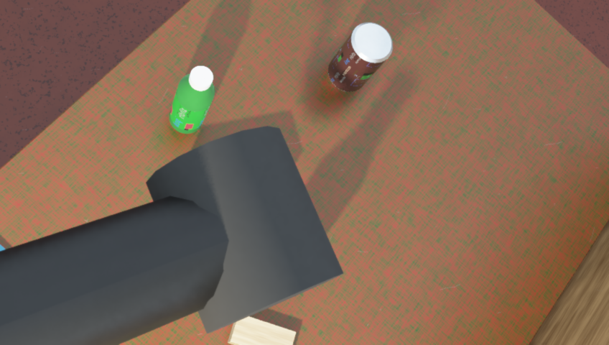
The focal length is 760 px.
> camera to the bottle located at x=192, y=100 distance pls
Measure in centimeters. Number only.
102.4
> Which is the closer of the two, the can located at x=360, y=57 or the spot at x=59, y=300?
spot at x=59, y=300
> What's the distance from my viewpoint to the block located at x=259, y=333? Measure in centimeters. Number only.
105.7
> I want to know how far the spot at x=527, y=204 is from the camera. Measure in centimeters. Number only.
126.3
